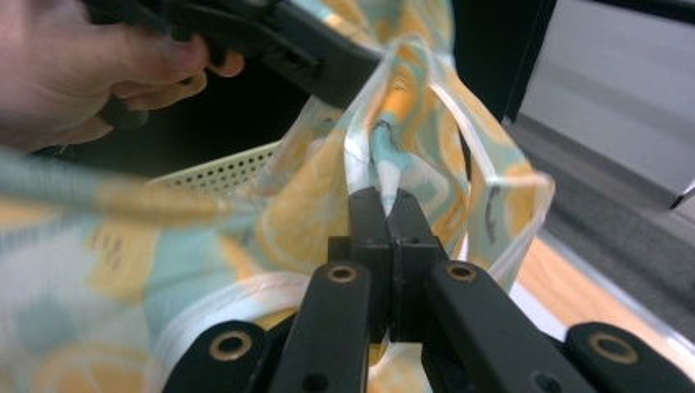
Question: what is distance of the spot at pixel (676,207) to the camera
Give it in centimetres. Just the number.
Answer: 135.0

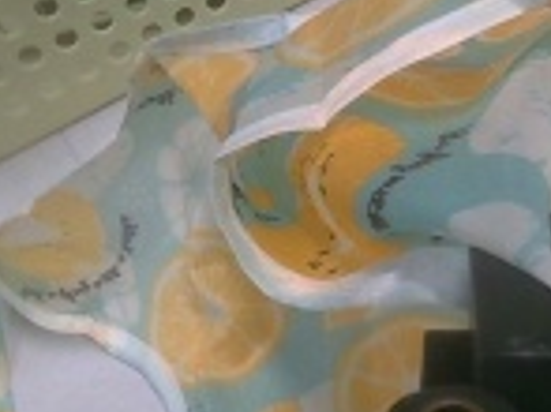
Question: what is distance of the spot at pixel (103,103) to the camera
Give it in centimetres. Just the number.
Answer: 37.1

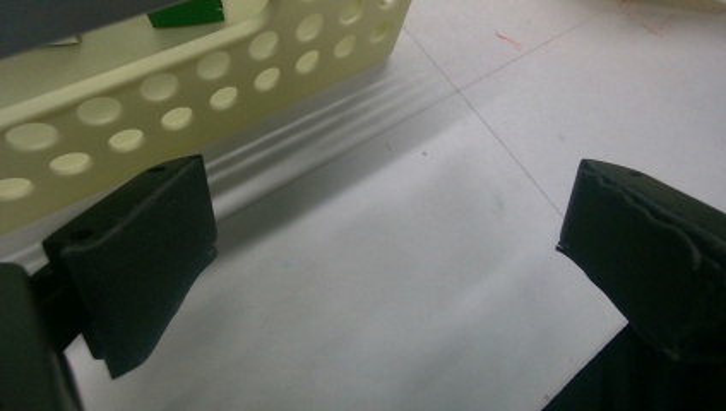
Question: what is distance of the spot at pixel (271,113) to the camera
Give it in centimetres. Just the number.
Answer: 13.9

